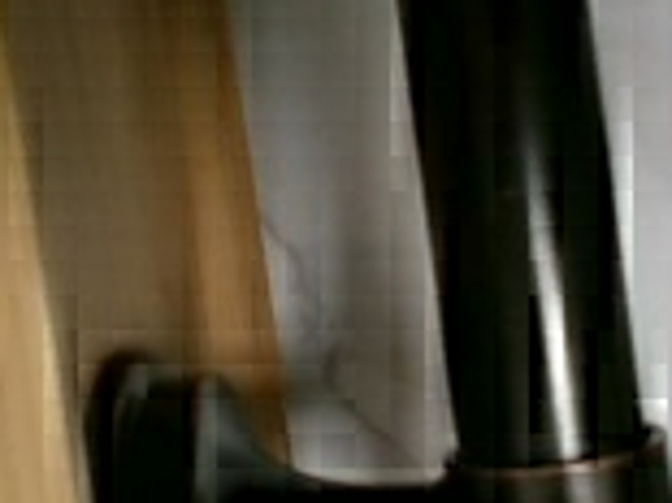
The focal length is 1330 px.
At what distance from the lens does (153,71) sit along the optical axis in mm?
181

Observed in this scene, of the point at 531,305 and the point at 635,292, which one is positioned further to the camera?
the point at 635,292

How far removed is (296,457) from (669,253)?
0.242 ft

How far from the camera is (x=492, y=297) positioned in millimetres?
142

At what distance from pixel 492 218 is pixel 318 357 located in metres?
0.096

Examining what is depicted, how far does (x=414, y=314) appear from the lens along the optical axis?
0.760 feet

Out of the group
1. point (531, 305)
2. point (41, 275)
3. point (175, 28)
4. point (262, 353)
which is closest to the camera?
point (41, 275)

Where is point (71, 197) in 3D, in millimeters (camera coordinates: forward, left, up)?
(122, 24, 5)

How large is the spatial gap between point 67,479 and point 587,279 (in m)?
0.062

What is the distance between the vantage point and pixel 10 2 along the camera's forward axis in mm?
105

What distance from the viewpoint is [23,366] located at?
0.103 meters

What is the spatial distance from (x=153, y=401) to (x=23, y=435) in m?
0.038

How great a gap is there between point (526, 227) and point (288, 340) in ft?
0.320

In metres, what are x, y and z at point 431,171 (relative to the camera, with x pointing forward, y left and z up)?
(0.145, -0.010, 0.009)

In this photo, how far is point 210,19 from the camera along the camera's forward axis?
215mm

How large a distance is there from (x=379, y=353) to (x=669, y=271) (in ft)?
0.172

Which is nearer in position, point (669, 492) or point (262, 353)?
point (669, 492)

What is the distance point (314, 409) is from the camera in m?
0.233

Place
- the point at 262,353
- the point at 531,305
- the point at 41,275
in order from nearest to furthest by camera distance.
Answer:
the point at 41,275
the point at 531,305
the point at 262,353

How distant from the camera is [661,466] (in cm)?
14.4

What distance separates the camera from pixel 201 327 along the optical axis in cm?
19.1

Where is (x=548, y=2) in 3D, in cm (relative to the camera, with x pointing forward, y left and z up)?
(14.0, -2.2, 2.6)
